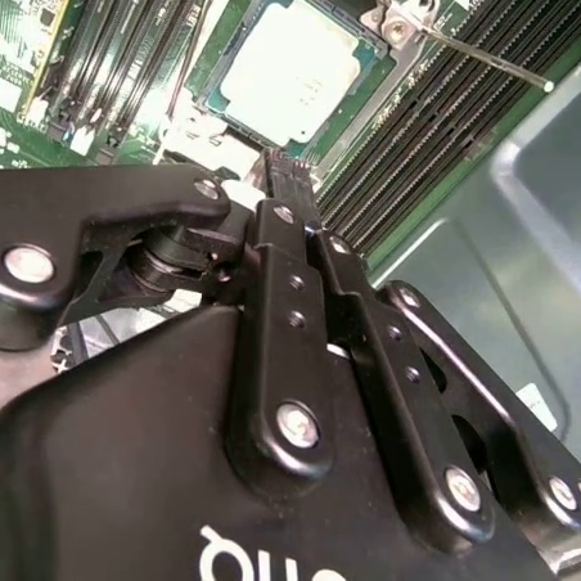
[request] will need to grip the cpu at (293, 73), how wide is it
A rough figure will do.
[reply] 4 centimetres
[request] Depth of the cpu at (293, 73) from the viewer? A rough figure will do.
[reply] 19 centimetres
